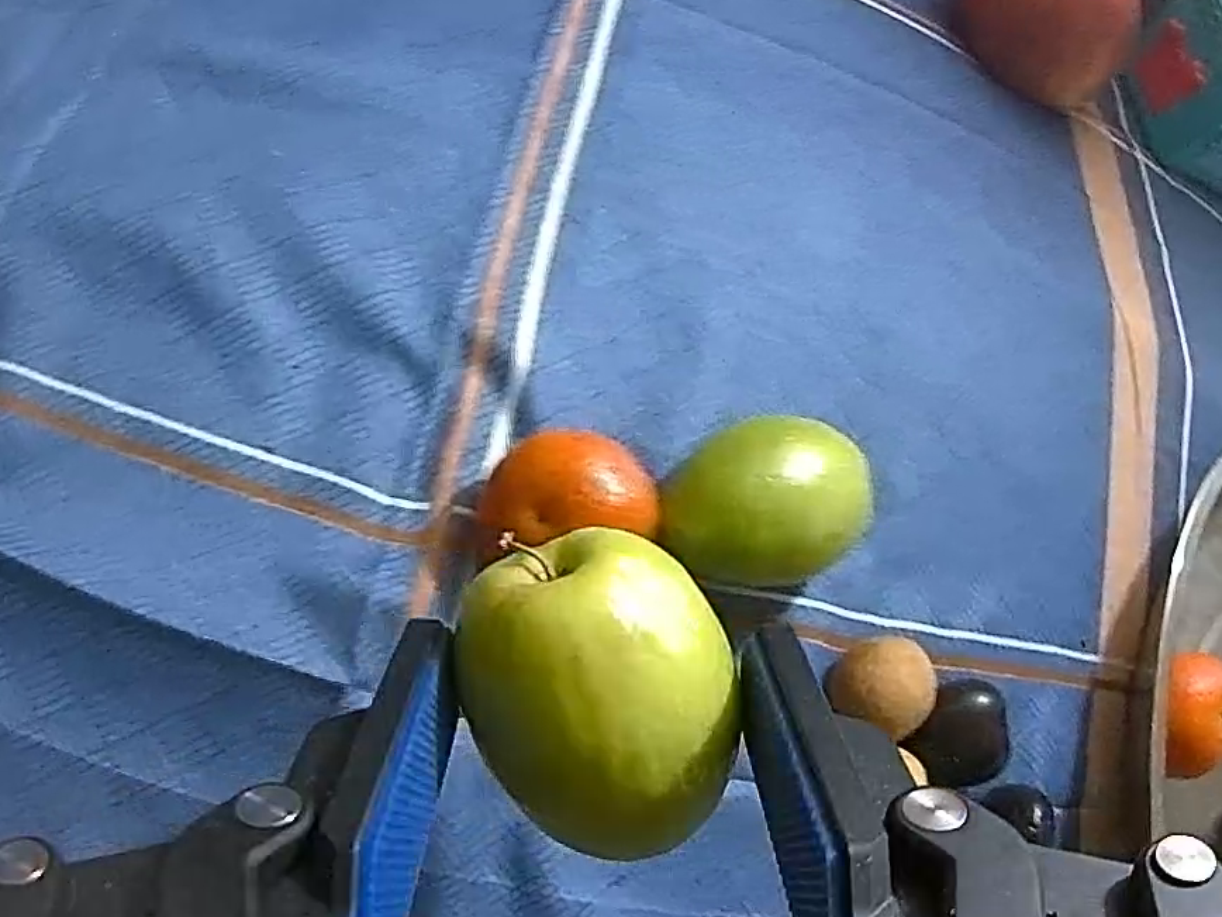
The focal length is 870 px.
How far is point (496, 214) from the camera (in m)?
0.21
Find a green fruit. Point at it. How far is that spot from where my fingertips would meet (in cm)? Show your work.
Where the fingertips would meet: at (586, 639), depth ≈ 13.1 cm
Green fruit: at (773, 495), depth ≈ 17.2 cm
Ahead = object depth - fingertip depth = 17.2 - 13.1 = 4.1 cm
Right of the fingertips ≈ 3.8 cm
Down from the fingertips ≈ -1.8 cm
Total distance = √(ahead² + right² + down²) = √(4.1² + 3.8² + (-1.8)²) = 5.9 cm
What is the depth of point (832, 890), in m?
0.07
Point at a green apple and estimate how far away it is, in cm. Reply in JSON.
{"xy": [593, 654], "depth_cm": 10.1}
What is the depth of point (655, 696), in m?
0.10
